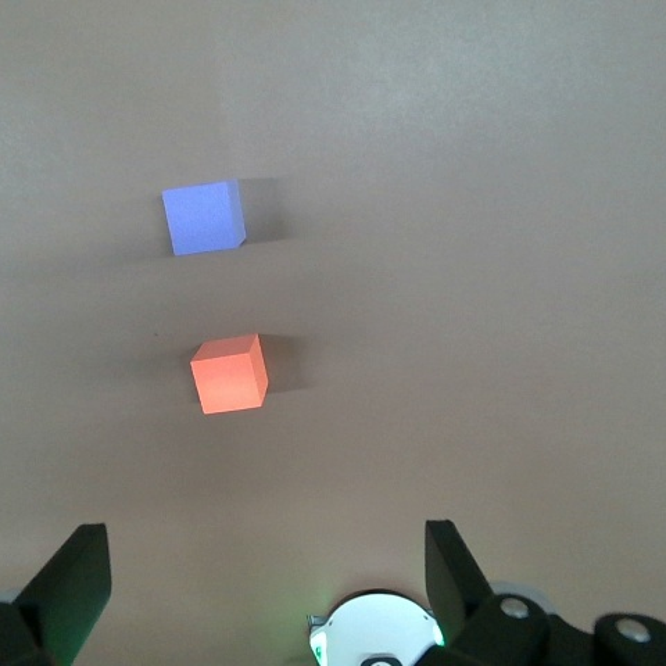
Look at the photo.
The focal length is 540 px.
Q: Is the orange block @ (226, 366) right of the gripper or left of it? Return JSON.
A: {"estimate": "left"}
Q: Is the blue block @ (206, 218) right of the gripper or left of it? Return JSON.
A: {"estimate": "left"}
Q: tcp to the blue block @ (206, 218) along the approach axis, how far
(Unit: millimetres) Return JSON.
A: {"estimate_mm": 342}
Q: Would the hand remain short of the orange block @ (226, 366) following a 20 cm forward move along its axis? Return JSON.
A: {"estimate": true}
